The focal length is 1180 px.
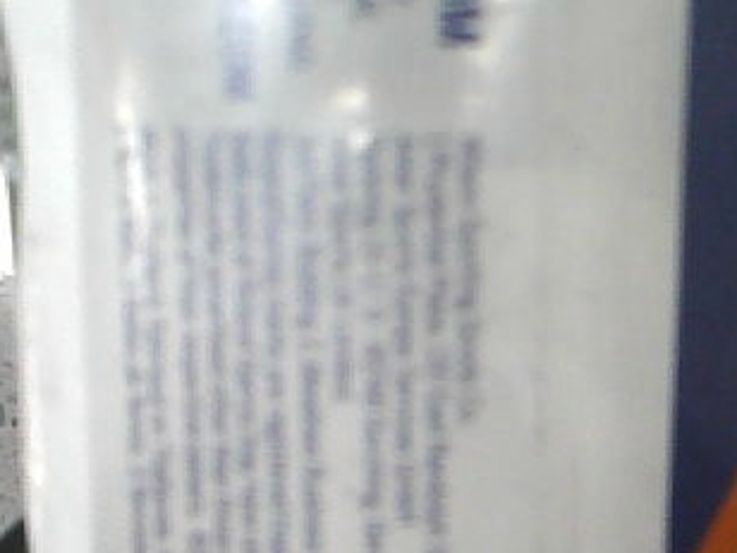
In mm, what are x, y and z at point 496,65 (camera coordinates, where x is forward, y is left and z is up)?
(64, -7, 12)

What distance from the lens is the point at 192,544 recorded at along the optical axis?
6.9cm

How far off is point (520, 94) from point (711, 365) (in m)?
0.021

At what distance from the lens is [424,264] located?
2.62 inches

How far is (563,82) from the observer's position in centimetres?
6.5

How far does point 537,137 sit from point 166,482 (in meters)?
0.029

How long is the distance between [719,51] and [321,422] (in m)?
0.032

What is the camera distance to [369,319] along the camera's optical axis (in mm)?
67

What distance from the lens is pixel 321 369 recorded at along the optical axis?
6.8cm

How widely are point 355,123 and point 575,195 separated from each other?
0.013 meters

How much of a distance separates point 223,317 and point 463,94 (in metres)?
0.018

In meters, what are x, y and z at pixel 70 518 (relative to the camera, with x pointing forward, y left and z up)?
(0.072, 0.018, -0.015)

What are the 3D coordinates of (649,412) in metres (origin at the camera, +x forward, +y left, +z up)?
(0.072, -0.017, -0.008)

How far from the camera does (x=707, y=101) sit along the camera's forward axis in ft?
0.227

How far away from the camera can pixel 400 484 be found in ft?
0.225

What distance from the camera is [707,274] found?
0.071 m

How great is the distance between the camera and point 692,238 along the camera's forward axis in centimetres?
7.0
